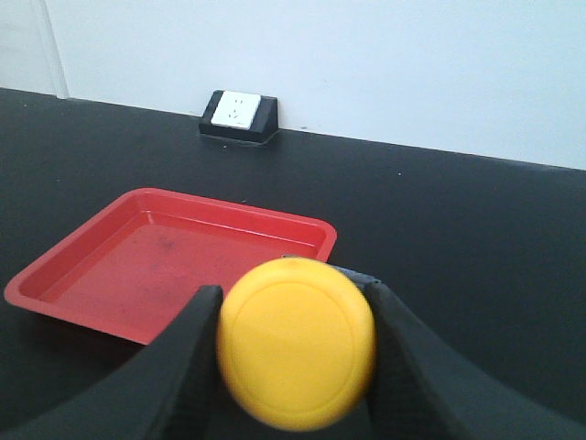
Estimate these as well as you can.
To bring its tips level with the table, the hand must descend 29.2 centimetres.
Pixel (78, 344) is 0.0 centimetres above the table.
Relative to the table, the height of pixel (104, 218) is 3.1 centimetres.
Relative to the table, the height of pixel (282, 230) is 1.6 centimetres.
